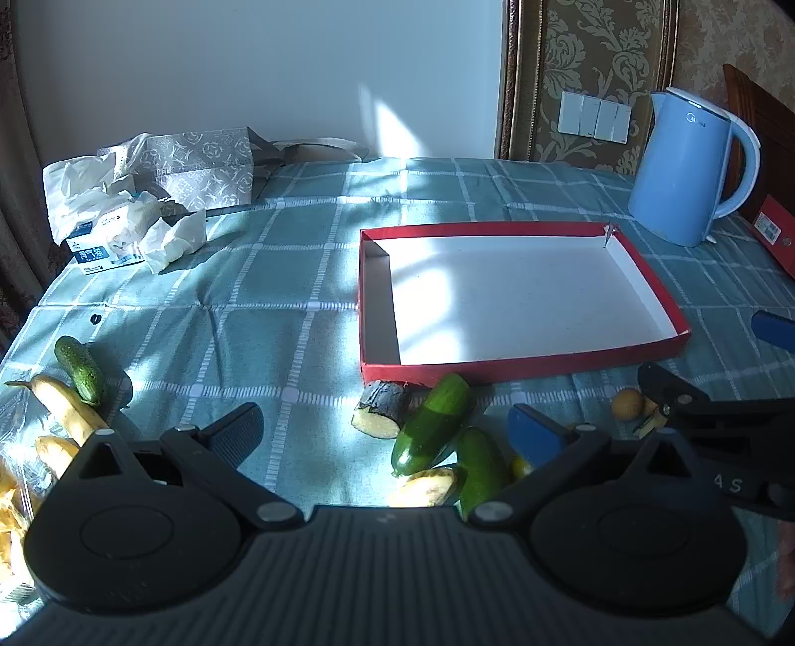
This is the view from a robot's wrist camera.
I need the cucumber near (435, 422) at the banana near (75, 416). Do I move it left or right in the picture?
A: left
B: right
A: left
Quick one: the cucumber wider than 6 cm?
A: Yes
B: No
B: No
